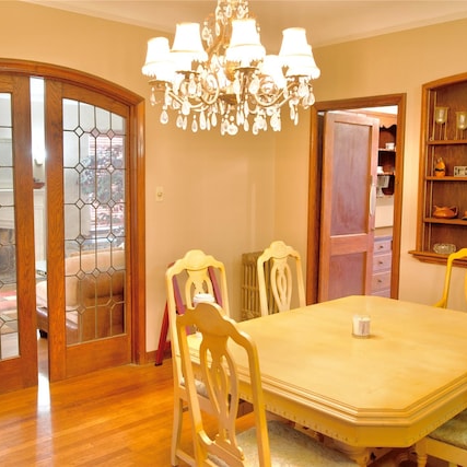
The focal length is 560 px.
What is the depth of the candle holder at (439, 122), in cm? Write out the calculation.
Endpoints: (441, 106), (439, 138)
Physical span: about 23.3 cm
Span in the image = sqrt((441 - 439)^2 + (138 - 106)^2) = 32 px
Depth = focal length * physical span / span in the image = 560 * 23.3 / 32 = 407.8 cm
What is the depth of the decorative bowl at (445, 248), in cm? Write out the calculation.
Endpoints: (432, 248), (456, 250)
Physical span: about 16.8 cm
Span in the image = sqrt((456 - 432)^2 + (250 - 248)^2) = 24 px
Depth = focal length * physical span / span in the image = 560 * 16.8 / 24 = 392.0 cm
